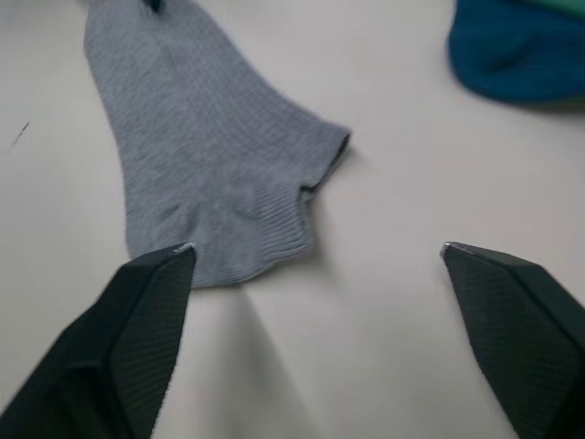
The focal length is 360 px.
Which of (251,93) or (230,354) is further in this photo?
(251,93)

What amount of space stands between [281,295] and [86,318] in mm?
73

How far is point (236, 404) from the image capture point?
111 millimetres

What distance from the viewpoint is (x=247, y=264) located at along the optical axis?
4.97 inches

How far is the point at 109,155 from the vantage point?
17.1 cm

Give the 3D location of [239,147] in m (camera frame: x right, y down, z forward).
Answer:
(-0.022, -0.030, 0.153)

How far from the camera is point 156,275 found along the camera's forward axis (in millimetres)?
73

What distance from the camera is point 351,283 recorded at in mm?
125

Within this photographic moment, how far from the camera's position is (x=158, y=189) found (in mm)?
149

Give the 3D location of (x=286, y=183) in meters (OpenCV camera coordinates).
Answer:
(-0.002, -0.013, 0.136)

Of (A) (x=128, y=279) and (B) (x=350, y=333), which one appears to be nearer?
(A) (x=128, y=279)

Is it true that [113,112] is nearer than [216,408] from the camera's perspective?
No

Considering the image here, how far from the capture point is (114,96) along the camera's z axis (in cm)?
18.8

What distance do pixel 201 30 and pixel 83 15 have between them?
10.0 centimetres

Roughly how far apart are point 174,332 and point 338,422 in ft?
0.194

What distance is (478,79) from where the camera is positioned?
0.159m

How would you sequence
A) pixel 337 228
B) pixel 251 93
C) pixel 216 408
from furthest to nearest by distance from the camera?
1. pixel 251 93
2. pixel 337 228
3. pixel 216 408

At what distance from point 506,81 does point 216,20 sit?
0.539ft

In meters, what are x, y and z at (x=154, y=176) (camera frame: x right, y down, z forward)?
(-0.059, -0.018, 0.153)

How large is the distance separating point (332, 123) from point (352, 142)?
0.043 ft

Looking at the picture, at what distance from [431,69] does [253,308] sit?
0.142 meters

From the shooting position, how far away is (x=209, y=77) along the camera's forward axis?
0.587 feet

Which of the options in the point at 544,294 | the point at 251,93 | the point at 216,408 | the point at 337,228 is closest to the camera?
the point at 544,294
